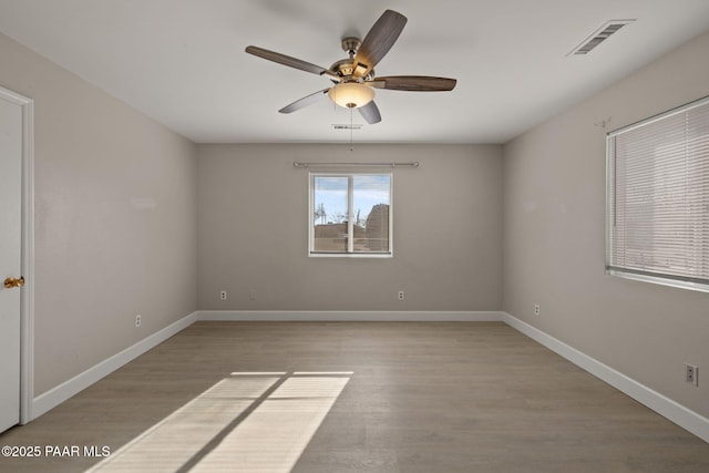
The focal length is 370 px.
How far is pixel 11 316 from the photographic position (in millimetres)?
2279

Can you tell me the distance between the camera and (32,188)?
2.41 m

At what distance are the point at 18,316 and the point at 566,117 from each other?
4.71 metres

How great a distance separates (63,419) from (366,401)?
6.65 feet

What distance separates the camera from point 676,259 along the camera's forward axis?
2457mm

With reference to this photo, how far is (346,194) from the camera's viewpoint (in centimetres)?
524

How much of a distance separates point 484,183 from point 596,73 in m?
2.39

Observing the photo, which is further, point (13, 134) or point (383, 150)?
point (383, 150)

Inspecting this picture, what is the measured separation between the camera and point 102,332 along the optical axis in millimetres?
3146

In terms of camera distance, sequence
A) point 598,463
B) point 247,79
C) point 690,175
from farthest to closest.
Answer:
point 247,79 → point 690,175 → point 598,463

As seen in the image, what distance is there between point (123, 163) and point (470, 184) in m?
4.12

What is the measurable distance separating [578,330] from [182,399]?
3474 millimetres

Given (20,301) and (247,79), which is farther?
(247,79)

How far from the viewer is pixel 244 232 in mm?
5117

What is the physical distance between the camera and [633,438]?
2246 millimetres

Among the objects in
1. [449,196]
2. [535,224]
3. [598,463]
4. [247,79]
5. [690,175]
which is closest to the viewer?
[598,463]

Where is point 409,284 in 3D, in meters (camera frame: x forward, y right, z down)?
(5.14, 0.76, 0.66)

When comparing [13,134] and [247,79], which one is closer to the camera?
[13,134]

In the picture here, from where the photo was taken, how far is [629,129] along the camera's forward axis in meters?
2.83

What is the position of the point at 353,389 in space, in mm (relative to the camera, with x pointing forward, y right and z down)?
(2930, -4, 1211)

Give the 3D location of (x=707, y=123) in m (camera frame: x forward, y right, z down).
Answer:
(2.25, 2.15, -0.69)

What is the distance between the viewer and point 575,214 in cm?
351

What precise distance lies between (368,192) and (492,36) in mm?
3095
